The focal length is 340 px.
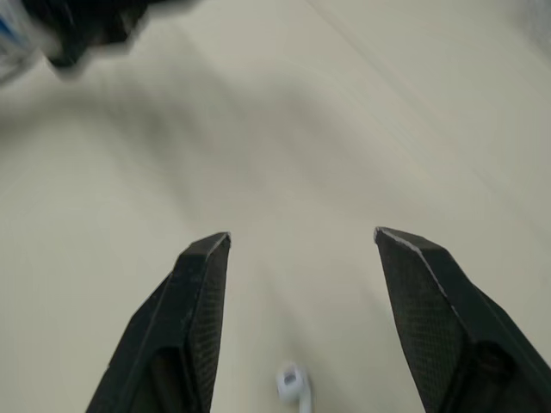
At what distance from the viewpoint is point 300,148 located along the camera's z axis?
0.258 meters

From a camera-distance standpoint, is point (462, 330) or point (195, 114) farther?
point (195, 114)

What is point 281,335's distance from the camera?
0.539 feet

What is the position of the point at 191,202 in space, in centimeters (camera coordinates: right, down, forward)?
(-5.8, -0.3, 22.8)

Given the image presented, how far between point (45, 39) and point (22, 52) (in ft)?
0.091

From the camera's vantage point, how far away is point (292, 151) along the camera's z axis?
0.256m

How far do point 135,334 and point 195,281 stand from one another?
0.015 meters

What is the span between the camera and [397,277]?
0.282 ft

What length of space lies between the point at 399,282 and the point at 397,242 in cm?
1.0

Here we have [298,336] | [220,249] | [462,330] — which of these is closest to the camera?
[462,330]

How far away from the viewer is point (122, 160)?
9.54 inches

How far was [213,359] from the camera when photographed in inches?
2.98

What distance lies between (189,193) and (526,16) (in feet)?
1.367

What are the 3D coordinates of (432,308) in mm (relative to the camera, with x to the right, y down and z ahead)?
(31, 20, 67)

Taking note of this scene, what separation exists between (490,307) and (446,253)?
0.049ft

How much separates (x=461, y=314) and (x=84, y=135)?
0.890 feet

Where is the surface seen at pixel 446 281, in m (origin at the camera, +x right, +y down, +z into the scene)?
(0.034, 0.015, 0.066)

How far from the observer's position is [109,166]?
23.9cm

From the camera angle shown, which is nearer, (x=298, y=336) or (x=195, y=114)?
(x=298, y=336)

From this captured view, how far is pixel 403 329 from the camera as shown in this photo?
8.2 cm

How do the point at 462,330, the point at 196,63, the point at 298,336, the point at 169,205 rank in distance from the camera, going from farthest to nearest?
the point at 196,63 > the point at 169,205 > the point at 298,336 > the point at 462,330

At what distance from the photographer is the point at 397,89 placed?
0.974 ft

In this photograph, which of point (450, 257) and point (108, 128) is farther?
point (108, 128)
